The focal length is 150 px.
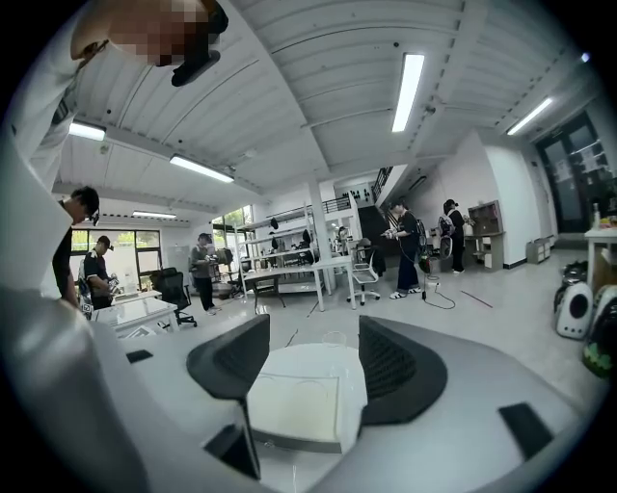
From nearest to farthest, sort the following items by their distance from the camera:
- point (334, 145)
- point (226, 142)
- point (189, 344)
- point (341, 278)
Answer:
point (189, 344) → point (226, 142) → point (334, 145) → point (341, 278)

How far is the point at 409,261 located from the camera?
2024 mm

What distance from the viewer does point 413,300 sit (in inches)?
70.33

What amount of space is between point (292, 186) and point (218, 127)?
204.1 cm

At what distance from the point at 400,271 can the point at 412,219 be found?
847mm

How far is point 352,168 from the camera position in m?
2.984

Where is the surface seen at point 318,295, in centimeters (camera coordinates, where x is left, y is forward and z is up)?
(-11.5, 216.6, -77.7)

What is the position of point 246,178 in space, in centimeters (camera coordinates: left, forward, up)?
(145.0, 293.3, 148.3)

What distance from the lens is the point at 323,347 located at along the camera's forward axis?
45.2 cm

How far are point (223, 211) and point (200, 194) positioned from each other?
0.994 metres

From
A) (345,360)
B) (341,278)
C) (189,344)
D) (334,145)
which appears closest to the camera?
(345,360)

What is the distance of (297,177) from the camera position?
3.269 meters

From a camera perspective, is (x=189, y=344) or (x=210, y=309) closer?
(x=189, y=344)

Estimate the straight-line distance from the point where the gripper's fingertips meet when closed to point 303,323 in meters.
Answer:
2.041

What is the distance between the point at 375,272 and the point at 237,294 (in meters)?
3.428

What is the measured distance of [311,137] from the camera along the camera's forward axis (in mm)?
1899

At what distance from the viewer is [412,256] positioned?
198.6 centimetres

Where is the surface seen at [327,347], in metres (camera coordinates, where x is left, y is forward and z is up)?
(-0.057, 0.447, -0.360)

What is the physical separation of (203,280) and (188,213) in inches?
101.73

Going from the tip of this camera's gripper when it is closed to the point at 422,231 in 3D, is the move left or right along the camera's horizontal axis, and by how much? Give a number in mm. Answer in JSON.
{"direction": "right", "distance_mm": 1751}

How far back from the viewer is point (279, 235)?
3.059 metres

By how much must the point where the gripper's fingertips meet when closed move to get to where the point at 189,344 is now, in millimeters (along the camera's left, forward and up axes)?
(1603, 1250, -1267)

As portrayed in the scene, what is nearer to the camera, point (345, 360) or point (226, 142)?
point (345, 360)

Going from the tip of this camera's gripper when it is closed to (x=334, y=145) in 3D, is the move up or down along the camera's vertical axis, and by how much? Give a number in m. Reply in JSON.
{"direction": "up", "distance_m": 1.904}

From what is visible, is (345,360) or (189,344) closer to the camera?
(345,360)

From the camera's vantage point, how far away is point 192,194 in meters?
2.888

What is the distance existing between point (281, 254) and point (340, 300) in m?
1.542
